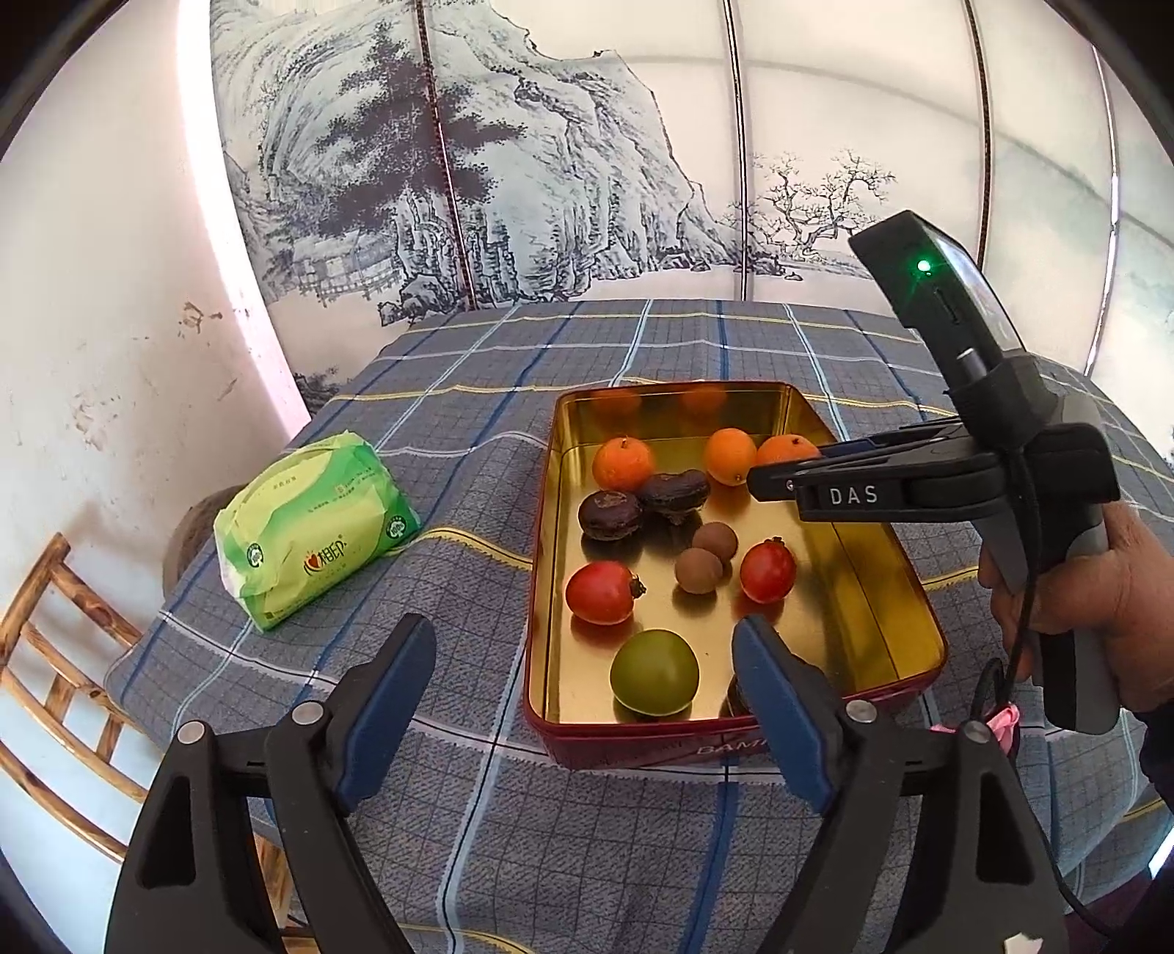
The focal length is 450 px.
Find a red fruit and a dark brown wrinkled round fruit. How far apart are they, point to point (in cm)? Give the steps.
Red fruit: pixel (601, 591), depth: about 20.9 cm
Dark brown wrinkled round fruit: pixel (698, 571), depth: about 22.5 cm
Difference in the image plane: about 5.1 cm
Depth difference = 22.5 - 20.9 = 1.6 cm
Straight-line distance = sqrt(difference in the image plane^2 + depth difference^2) = sqrt(5.1^2 + 1.6^2) = 5.3 cm
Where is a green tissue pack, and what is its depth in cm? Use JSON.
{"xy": [323, 511], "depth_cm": 24.2}
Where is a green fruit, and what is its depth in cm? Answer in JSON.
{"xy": [654, 667], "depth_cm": 17.1}
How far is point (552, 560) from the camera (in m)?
0.242
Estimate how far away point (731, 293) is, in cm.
72.0
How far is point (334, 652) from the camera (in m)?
0.196
